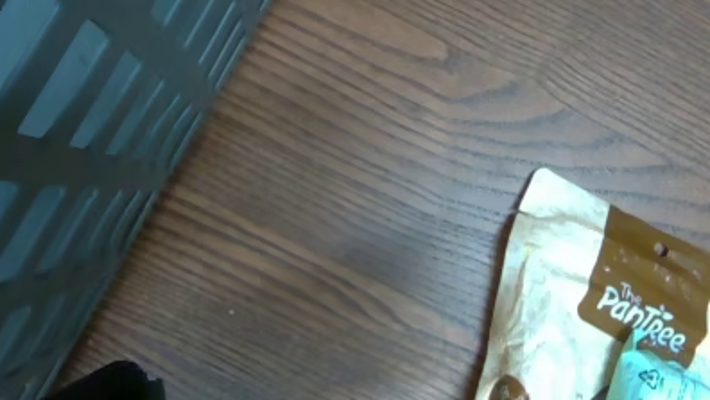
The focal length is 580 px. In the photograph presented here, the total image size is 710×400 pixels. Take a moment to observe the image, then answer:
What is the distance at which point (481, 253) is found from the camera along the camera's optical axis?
0.29 meters

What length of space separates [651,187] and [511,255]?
88 mm

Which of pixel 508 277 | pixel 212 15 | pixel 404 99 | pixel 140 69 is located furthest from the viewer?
pixel 404 99

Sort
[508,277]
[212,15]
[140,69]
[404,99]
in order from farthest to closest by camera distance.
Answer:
[404,99] > [508,277] > [212,15] > [140,69]

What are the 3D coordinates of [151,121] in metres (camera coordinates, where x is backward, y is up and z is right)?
(-0.218, 0.028, -0.071)

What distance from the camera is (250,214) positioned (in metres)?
0.29

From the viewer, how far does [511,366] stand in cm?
25.9

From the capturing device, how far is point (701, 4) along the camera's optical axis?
29.3 cm

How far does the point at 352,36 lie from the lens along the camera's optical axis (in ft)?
0.97

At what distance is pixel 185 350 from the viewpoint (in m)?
0.29

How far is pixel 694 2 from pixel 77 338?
35.6 cm

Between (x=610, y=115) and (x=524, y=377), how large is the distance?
0.465 feet

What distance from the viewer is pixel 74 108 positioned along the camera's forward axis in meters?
0.16

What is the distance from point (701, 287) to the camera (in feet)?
0.92

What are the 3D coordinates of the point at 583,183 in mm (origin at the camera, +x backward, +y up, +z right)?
(-289, 8, 119)

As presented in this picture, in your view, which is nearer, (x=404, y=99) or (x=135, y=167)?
(x=135, y=167)

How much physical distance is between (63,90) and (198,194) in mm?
147

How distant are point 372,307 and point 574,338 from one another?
0.10 metres

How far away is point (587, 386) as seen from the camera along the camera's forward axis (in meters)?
0.26

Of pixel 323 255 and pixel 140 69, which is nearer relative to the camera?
pixel 140 69

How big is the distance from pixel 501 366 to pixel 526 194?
0.09m

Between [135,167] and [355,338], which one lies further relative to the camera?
[355,338]

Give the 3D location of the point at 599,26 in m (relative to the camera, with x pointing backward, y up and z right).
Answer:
(-0.293, 0.093, 0.130)
